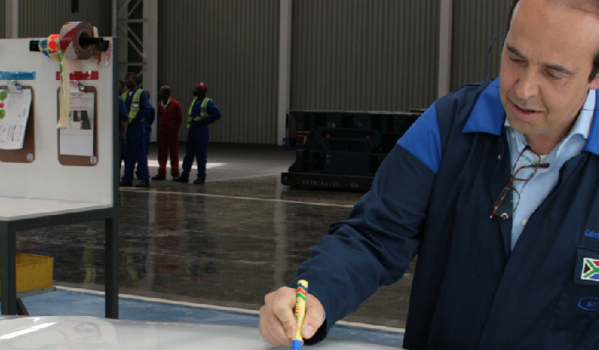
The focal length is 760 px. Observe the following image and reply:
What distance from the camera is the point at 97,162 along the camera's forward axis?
11.6 ft

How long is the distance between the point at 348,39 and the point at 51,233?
38.1 ft

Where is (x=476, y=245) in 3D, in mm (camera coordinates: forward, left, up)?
(1340, -313, -125)

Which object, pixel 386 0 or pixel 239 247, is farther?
pixel 386 0

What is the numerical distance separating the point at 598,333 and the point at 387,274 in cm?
38

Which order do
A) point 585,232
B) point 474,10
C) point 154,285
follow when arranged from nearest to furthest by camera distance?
1. point 585,232
2. point 154,285
3. point 474,10

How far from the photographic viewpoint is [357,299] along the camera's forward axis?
1329mm

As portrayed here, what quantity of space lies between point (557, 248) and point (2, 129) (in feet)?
10.5

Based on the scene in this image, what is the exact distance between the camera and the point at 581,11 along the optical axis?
1.17 meters

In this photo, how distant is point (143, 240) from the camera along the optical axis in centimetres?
657

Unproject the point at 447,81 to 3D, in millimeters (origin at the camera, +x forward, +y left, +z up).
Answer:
(16090, -3162, 1994)

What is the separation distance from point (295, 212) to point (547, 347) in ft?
23.2

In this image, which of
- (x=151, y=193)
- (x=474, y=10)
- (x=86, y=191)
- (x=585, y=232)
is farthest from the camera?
(x=474, y=10)

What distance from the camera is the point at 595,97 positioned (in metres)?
1.36

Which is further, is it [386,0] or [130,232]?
[386,0]

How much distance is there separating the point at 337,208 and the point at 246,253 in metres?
2.86

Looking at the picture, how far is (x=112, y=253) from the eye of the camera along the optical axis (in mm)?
3548

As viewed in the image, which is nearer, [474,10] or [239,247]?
[239,247]

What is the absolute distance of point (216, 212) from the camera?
8181 mm

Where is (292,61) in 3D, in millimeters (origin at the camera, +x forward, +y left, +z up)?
(18077, 157, 2726)

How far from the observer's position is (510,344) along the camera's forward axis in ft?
4.36

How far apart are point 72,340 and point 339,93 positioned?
54.3ft

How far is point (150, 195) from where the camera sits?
375 inches
